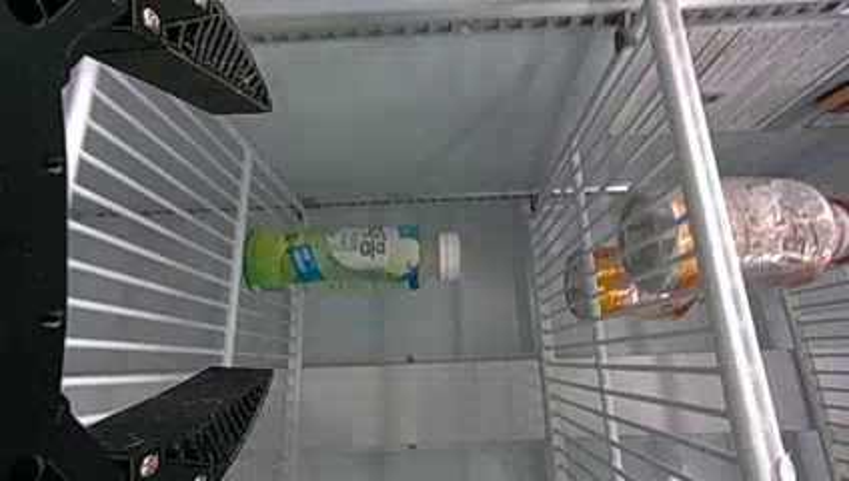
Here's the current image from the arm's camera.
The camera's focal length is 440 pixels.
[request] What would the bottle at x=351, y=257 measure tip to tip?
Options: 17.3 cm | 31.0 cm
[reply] 17.3 cm
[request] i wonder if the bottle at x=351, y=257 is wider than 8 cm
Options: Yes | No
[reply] No
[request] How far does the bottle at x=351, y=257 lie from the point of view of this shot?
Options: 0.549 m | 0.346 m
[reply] 0.346 m
